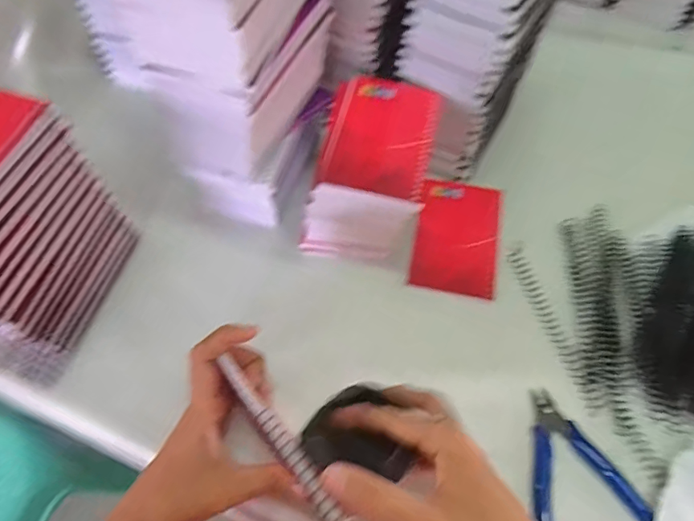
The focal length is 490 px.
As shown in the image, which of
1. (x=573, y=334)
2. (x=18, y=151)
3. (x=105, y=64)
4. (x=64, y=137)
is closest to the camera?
(x=18, y=151)

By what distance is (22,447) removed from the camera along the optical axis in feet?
1.95

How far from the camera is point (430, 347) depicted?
1.447 ft

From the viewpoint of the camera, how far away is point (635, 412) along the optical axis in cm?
38.3

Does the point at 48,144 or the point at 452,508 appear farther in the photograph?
the point at 48,144

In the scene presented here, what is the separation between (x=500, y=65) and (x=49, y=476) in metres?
0.67

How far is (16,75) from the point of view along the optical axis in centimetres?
56.8

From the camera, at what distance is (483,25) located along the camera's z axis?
16.22 inches

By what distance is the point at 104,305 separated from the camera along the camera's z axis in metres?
0.43

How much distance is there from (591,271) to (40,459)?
648 millimetres

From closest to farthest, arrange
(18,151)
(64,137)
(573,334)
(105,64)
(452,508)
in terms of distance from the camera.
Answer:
(452,508), (18,151), (64,137), (573,334), (105,64)

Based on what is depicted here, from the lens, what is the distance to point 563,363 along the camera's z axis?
410mm

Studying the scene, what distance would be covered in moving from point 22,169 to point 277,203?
209 mm

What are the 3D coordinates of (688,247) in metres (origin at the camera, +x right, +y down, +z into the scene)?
(0.310, -0.012, 0.445)

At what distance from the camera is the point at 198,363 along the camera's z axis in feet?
1.06

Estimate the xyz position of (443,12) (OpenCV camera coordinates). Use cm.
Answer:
(7.9, -20.2, 39.9)

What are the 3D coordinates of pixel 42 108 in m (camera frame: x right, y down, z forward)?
(-0.198, -0.099, 0.320)

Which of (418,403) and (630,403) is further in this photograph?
(630,403)

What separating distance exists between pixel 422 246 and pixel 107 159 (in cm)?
39.3

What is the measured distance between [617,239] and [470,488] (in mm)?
309

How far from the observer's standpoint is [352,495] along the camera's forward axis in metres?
0.27

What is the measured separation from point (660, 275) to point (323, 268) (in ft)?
1.00

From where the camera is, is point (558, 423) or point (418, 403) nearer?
point (418, 403)
